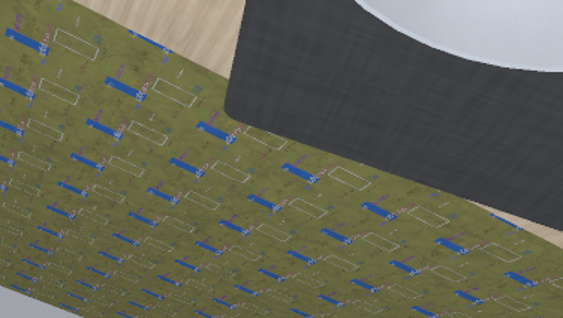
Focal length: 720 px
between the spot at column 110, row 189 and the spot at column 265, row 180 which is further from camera the spot at column 110, row 189
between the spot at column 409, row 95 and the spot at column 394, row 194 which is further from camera the spot at column 394, row 194
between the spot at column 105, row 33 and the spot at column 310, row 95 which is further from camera the spot at column 105, row 33
